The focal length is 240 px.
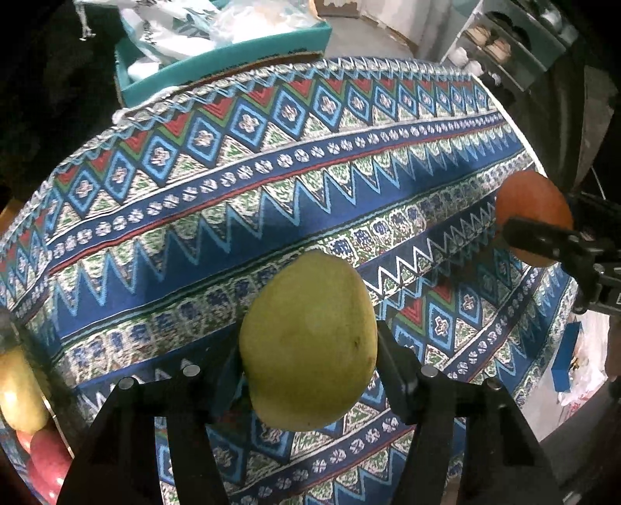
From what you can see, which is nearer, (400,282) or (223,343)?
(223,343)

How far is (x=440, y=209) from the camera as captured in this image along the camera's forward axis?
188 mm

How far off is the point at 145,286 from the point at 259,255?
0.078 m

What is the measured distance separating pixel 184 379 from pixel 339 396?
2.13 inches

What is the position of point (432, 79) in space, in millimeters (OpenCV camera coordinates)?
(165, -242, 215)

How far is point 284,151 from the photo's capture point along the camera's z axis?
0.548 ft

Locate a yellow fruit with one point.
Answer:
[19, 392]

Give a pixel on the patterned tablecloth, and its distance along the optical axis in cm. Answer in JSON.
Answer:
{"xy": [272, 187], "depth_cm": 16.1}

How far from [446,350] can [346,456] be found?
0.355 ft

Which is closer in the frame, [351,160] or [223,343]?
[223,343]

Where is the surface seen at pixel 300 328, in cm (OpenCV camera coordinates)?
(-0.3, 2.2, 7.6)

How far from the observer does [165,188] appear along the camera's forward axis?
0.141m

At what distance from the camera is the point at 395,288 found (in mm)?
163

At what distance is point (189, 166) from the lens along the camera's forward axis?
0.148 meters

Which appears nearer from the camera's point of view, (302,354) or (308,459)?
(302,354)

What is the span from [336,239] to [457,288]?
4.36 inches

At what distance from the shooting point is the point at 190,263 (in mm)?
136

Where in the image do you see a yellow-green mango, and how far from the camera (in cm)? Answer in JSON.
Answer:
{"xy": [309, 340], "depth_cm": 7.5}

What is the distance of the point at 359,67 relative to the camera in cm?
18.5

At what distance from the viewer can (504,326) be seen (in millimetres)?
161
